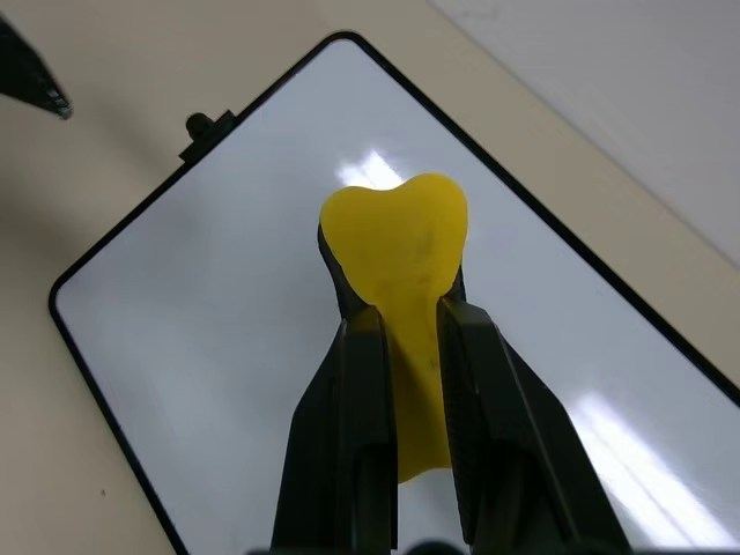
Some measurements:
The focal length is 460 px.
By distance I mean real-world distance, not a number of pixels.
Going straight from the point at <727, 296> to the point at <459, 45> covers 6.5 in.
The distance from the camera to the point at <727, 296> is 7.1 in.
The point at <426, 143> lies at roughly 7.8 in from the camera.
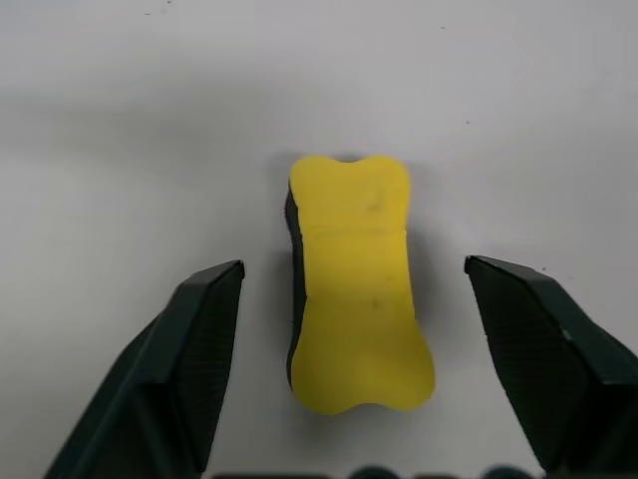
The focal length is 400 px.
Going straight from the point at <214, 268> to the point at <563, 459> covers 3.0 in.
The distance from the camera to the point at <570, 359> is 2.6 in.
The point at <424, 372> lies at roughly 3.8 in from the camera.
